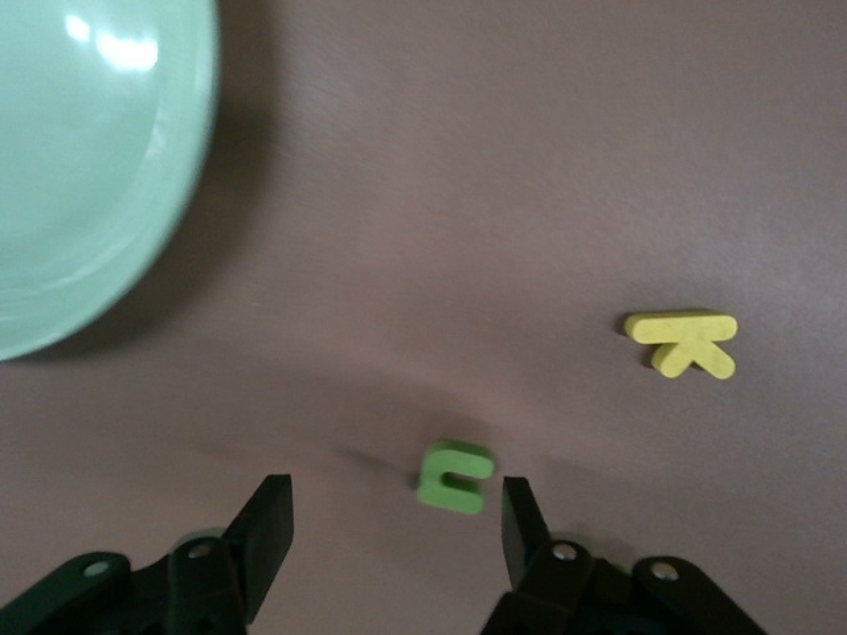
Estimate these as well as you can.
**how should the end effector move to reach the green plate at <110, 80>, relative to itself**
left: 8.9 cm, up: 13.8 cm, forward: 0.6 cm

